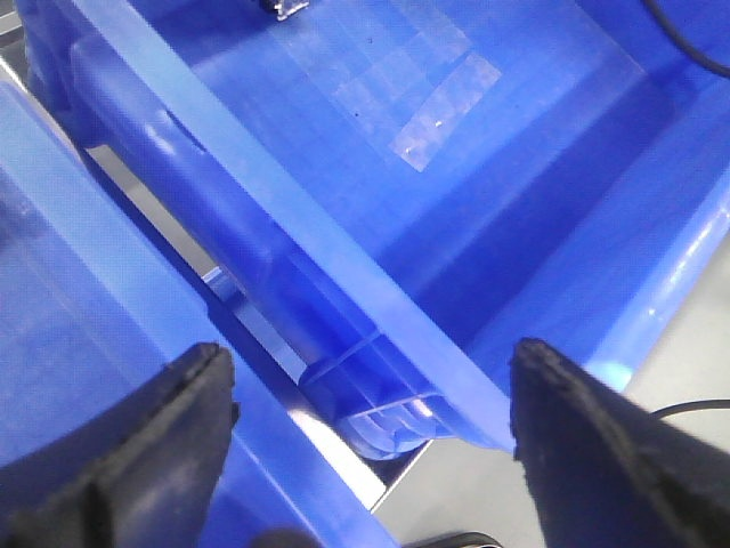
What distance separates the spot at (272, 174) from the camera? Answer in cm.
19.6
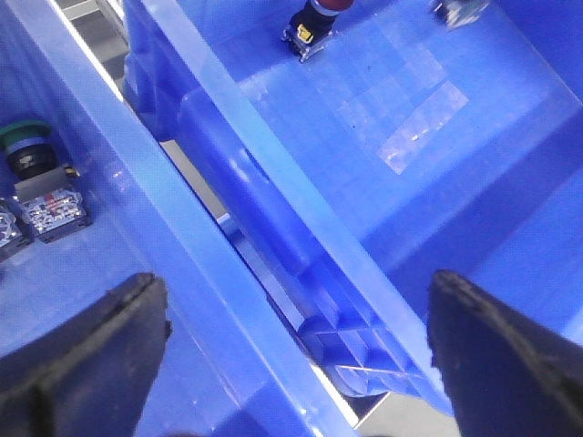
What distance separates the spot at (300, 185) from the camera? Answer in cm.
22.2
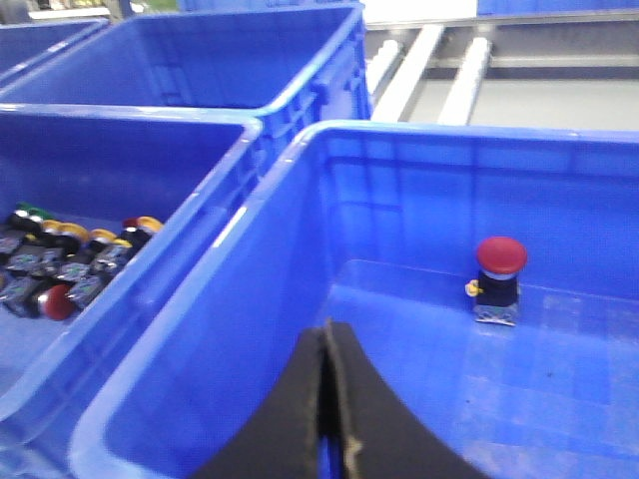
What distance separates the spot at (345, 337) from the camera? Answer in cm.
10.5
